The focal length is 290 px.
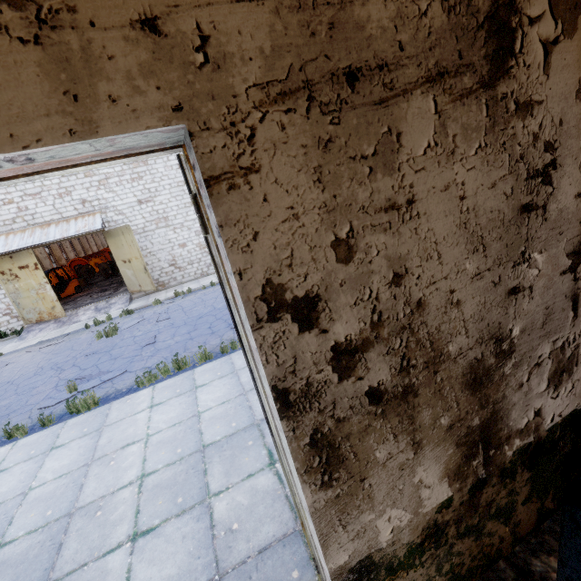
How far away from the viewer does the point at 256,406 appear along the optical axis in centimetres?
569

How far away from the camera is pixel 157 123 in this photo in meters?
1.02

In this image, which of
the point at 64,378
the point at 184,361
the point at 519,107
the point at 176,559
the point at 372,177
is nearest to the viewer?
the point at 372,177

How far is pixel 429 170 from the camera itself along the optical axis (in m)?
1.48

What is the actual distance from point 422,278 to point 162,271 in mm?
19115

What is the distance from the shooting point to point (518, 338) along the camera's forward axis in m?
2.06

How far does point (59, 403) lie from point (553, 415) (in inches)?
398

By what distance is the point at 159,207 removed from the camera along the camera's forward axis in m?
17.7

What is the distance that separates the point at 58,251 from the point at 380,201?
48.6 meters

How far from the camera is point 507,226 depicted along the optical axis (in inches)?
70.0

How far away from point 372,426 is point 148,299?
17585mm

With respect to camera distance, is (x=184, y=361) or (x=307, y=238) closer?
(x=307, y=238)

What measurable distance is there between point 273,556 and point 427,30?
4633 mm

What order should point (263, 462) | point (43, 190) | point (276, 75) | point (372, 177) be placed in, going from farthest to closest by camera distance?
point (43, 190)
point (263, 462)
point (372, 177)
point (276, 75)

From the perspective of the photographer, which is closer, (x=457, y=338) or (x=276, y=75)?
(x=276, y=75)

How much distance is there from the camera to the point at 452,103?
1447 millimetres

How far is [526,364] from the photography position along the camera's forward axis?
2.16m

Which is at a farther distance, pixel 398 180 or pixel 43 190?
pixel 43 190

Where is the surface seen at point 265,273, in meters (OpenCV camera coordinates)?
(-0.11, -0.07, 1.28)

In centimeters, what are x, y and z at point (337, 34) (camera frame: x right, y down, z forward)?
(19, -104, 118)

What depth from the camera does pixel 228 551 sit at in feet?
11.1

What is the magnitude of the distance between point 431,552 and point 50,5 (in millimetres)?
3643

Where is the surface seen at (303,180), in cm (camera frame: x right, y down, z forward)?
(6, -48, 126)
